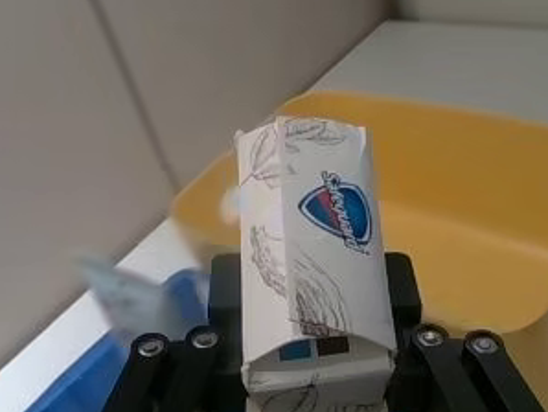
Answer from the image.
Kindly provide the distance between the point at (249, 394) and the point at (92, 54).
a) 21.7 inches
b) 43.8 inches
a)
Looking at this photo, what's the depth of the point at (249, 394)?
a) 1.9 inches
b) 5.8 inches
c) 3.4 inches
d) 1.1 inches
b)
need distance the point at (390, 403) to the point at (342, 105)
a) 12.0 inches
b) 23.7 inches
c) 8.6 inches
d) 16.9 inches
d)
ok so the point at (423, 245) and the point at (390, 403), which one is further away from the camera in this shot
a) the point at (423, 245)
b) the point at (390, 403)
a)
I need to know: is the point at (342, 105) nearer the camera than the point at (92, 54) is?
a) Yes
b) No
a)
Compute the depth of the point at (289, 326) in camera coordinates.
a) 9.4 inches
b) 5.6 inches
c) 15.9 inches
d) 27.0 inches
b)
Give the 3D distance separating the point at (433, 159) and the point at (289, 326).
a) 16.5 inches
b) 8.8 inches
a)
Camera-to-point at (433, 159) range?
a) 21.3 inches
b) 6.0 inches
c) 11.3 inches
a)
